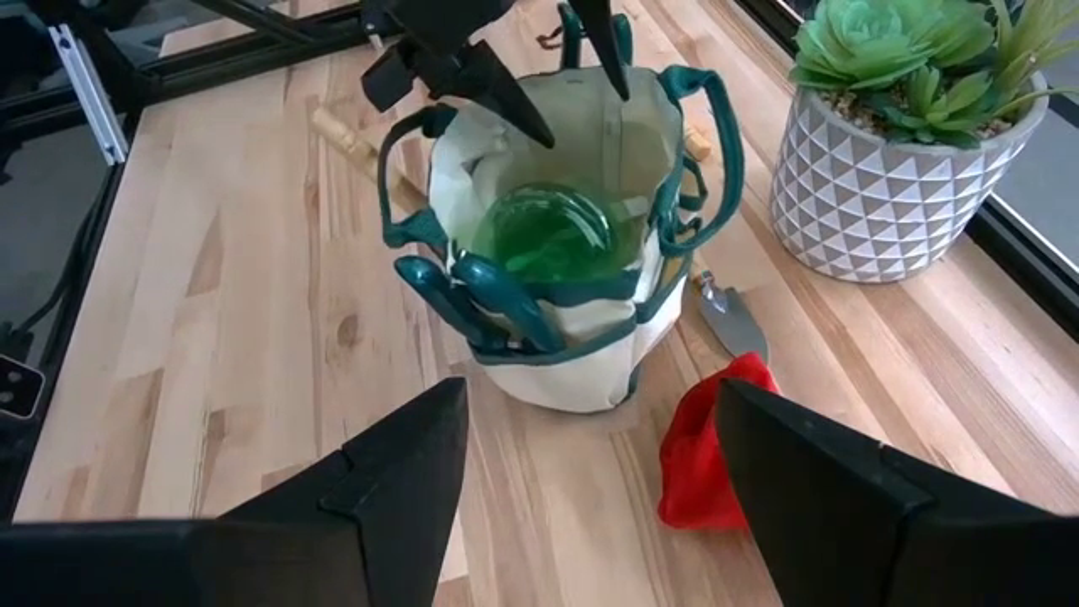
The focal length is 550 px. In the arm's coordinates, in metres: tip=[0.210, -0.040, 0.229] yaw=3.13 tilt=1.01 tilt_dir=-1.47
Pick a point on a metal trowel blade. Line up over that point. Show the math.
Metal trowel blade: at (734, 317)
Where the gripper would land: (646, 596)
Offset right in the image ≈ 0.081 m
Offset up in the image ≈ 0.174 m
Image right, in the arm's axes = (cos(yaw), sin(yaw)) = (cos(3.13), sin(3.13)) = (-1.000, 0.012)
Image up, in the arm's axes = (-sin(yaw), cos(yaw)) = (-0.012, -1.000)
Move = offset right × image right + offset up × image up = 0.081 × (-1.000, 0.012) + 0.174 × (-0.012, -1.000) = (-0.083, -0.173) m
Goal = tip + move = (0.210, -0.040) + (-0.083, -0.173) = (0.127, -0.213) m
Length of the move = √((-0.083)² + (-0.173)²) = 0.192 m
Lined up before the move (within 0.02 m)? 0.192 ≥ 0.02, so no
